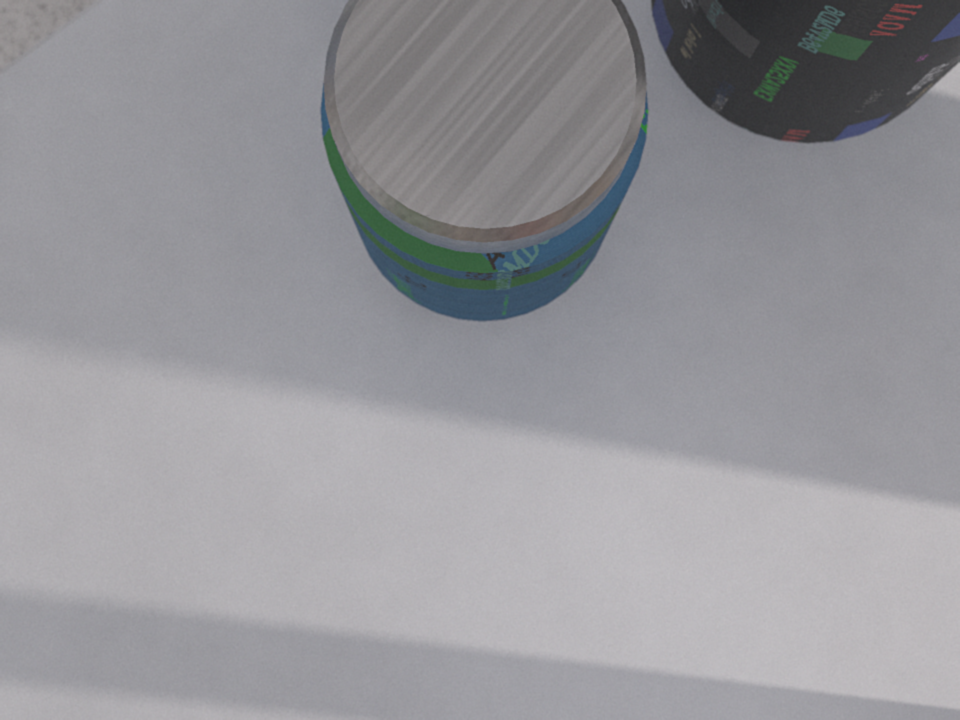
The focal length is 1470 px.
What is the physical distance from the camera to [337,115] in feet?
0.822

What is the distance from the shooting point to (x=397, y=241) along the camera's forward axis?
0.878 feet

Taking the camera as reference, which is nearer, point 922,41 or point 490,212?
point 490,212

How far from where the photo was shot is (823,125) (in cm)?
32.8

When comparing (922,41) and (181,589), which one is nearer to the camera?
(922,41)

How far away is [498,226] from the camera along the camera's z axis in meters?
0.249

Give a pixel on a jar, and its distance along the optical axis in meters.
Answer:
(484, 143), 0.250 meters

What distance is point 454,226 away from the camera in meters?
0.249

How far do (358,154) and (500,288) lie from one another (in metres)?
0.051

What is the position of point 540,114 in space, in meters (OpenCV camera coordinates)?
(0.010, -0.042, 0.250)

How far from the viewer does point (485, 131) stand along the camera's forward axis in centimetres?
25.0

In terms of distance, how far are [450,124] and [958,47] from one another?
0.340 ft

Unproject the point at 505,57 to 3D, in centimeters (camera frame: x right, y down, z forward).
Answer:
(0.4, -5.2, 25.1)

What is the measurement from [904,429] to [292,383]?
5.64 inches

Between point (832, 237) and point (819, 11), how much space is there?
0.303 feet

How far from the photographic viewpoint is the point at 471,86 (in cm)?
25.1

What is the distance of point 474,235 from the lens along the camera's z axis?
250mm

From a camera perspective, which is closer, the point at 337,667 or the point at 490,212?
the point at 490,212
